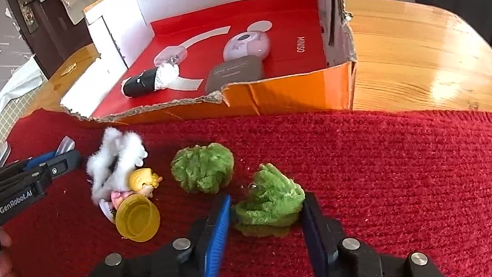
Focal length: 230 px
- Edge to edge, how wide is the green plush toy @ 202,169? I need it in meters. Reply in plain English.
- That'd be about 0.026 metres.
